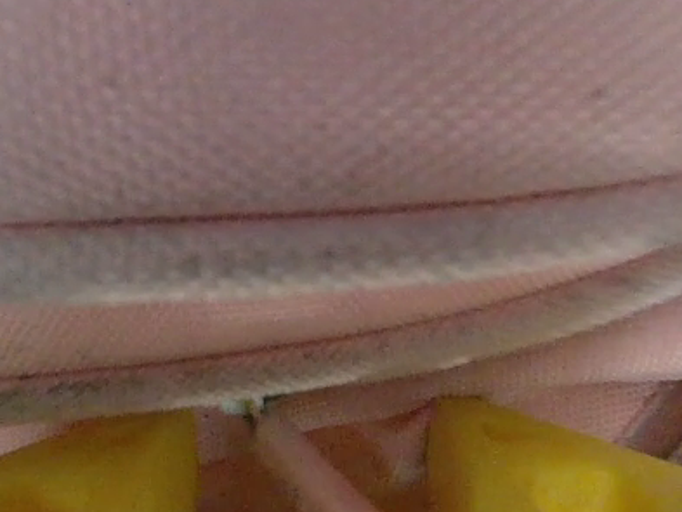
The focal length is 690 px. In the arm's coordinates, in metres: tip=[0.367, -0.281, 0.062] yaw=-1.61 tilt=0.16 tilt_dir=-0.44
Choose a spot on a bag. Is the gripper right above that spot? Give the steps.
Bag: at (358, 92)
Where the gripper would land: (310, 431)
Gap right in the image ≈ 0.004 m
Gap up in the image ≈ 0.050 m
Image right, in the arm's axes = (cos(yaw), sin(yaw)) = (cos(-1.61), sin(-1.61)) = (-0.039, -0.999)
Image up, in the arm's axes = (-sin(yaw), cos(yaw)) = (0.999, -0.039)
Move = gap right × image right + gap up × image up = 0.004 × (-0.039, -0.999) + 0.050 × (0.999, -0.039) = (0.050, -0.006) m
Target = tip + move = (0.367, -0.281) + (0.050, -0.006) = (0.417, -0.287) m
Distance to move = √(0.050² + (-0.006)²) = 0.050 m
Lined up (within 0.02 m)? 0.050 ≥ 0.02, so no
